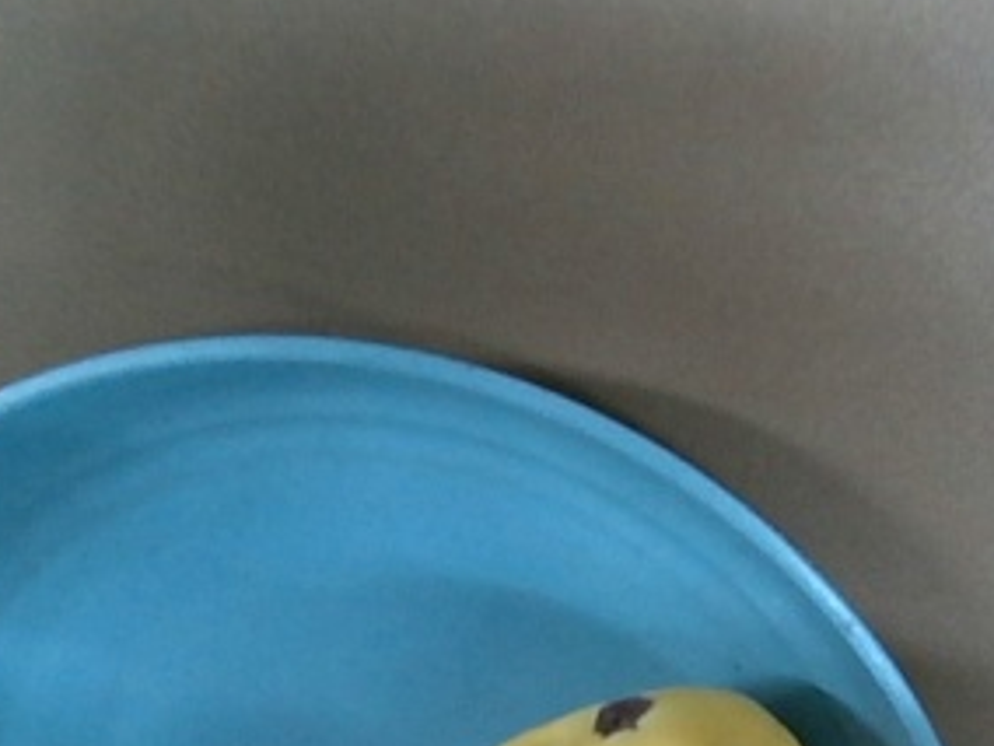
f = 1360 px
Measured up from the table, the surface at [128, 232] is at zero centimetres.
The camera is twenty centimetres above the table.
